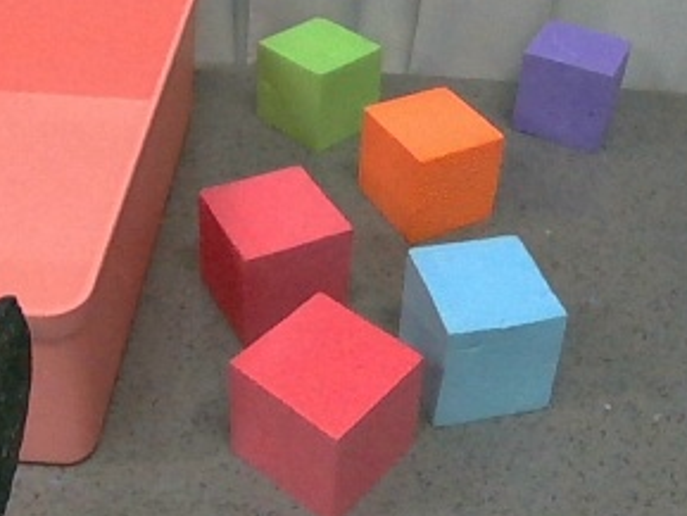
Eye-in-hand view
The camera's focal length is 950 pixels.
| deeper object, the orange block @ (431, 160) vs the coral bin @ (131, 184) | The orange block. |
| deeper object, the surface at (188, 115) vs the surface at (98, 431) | The surface at (188, 115). |
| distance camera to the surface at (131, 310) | 19 inches. |
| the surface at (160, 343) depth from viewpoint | 19 inches. |
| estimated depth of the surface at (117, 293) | 17 inches. |
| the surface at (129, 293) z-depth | 18 inches. |
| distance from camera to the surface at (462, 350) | 17 inches. |
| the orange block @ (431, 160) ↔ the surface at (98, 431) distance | 9 inches. |
